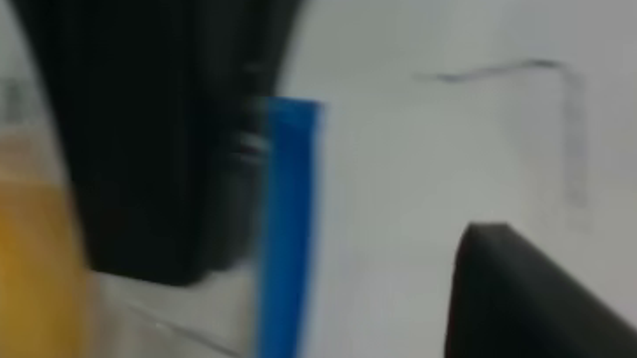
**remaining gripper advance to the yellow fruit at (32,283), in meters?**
I'd say 0.117 m.

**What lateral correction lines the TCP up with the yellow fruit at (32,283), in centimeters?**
About 4.3 cm left.

